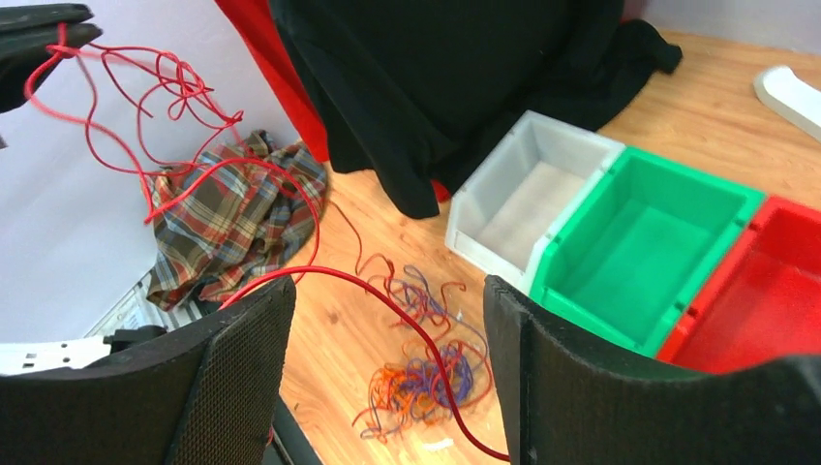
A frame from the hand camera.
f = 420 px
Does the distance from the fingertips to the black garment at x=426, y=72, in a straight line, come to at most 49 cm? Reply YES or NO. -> YES.
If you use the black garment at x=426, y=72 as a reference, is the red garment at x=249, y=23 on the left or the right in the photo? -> left
